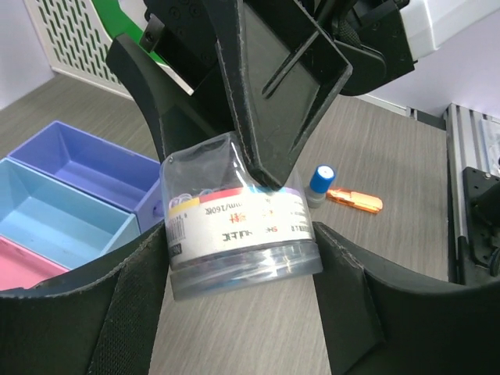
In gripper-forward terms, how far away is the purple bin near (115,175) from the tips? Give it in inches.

About 7.9 in.

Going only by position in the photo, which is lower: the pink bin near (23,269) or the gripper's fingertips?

The pink bin near (23,269).

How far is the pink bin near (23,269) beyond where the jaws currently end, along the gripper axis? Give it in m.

About 0.065 m.

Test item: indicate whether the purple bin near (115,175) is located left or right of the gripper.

Left.

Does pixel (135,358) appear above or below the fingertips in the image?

Below.

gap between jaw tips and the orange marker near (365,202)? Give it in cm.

About 34.7 cm.

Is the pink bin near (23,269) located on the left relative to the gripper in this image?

Yes.

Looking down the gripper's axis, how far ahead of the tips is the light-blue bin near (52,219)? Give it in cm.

About 12.9 cm.

